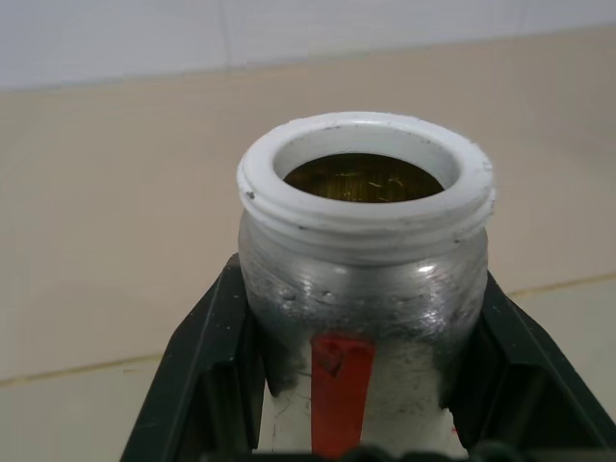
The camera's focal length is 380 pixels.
1. Which of the spot at pixel (256, 33) and the spot at pixel (305, 431) is the camera farther from?
the spot at pixel (256, 33)
2. Could you estimate how far the jar seen at (359, 318) is from the camera?
5.6 centimetres
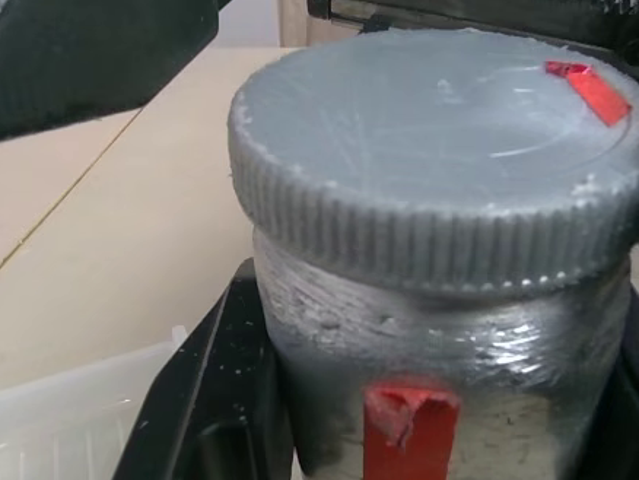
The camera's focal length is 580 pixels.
3. Which of the spot at pixel (75, 186) and the spot at pixel (215, 358) is the camera farther from?
the spot at pixel (75, 186)
4. Could you estimate how far the grey ribbed lid seen at (447, 151) is from the camera?
5.4 centimetres
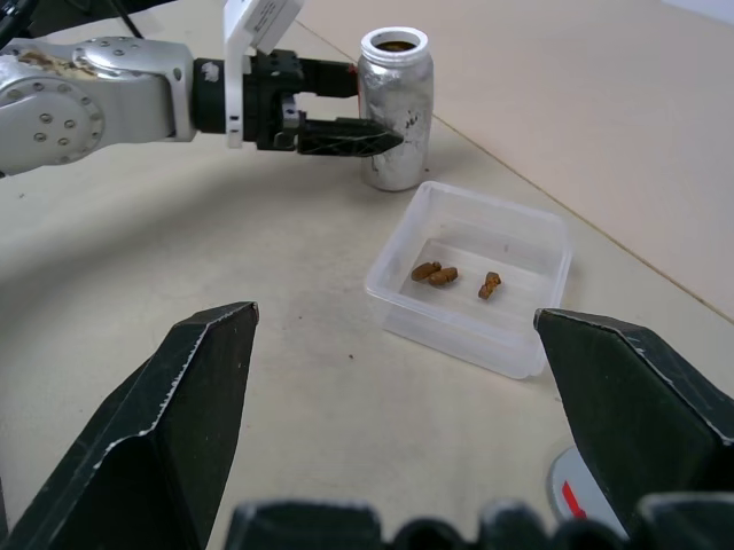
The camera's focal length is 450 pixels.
5. Which of the lid seen at (569, 493) and the box seen at (474, 279) is the camera farther from?
the box
6. Could you estimate how far the spot at pixel (704, 346) is from the camera?
26.9 centimetres
